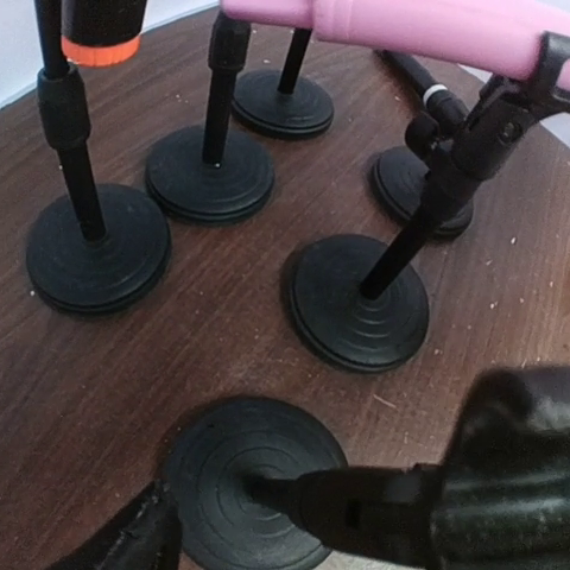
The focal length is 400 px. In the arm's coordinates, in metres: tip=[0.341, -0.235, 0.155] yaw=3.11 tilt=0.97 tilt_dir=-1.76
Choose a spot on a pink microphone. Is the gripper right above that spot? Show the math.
Pink microphone: at (494, 36)
Where the gripper would land: (250, 505)
Error right in the picture ~ 0.048 m
Error up in the picture ~ 0.126 m
Picture right, in the arm's axes = (cos(yaw), sin(yaw)) = (cos(3.11), sin(3.11)) = (-1.000, 0.032)
Picture up, in the arm's axes = (-sin(yaw), cos(yaw)) = (-0.032, -1.000)
Move = error right * picture right + error up * picture up = 0.048 * (-1.000, 0.032) + 0.126 * (-0.032, -1.000) = (-0.052, -0.124) m
New position = tip + move = (0.341, -0.235) + (-0.052, -0.124) = (0.289, -0.359) m
Distance to move = sqrt((-0.052)**2 + (-0.124)**2) = 0.134 m
Lined up (within 0.02 m)? 0.134 >= 0.02, so no
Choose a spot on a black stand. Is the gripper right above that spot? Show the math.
Black stand: at (209, 175)
Where the gripper would land: (250, 505)
Error right in the picture ~ -0.049 m
Error up in the picture ~ 0.234 m
Picture right, in the arm's axes = (cos(yaw), sin(yaw)) = (cos(3.11), sin(3.11)) = (-1.000, 0.032)
Picture up, in the arm's axes = (-sin(yaw), cos(yaw)) = (-0.032, -1.000)
Move = error right * picture right + error up * picture up = -0.049 * (-1.000, 0.032) + 0.234 * (-0.032, -1.000) = (0.042, -0.236) m
New position = tip + move = (0.341, -0.235) + (0.042, -0.236) = (0.383, -0.471) m
Distance to move = sqrt(0.042**2 + (-0.236)**2) = 0.240 m
Lined up (within 0.02 m)? 0.240 >= 0.02, so no
